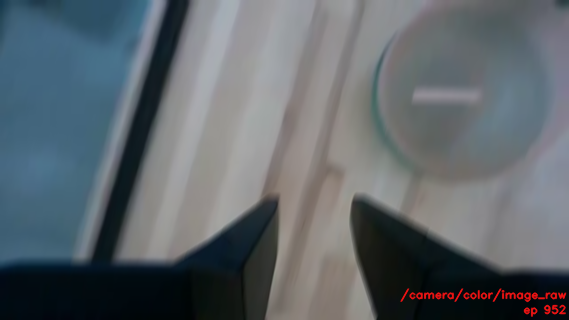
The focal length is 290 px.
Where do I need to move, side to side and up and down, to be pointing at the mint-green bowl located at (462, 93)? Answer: right by 0.192 metres; up by 0.018 metres
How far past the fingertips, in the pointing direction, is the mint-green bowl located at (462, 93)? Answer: 0.241 metres
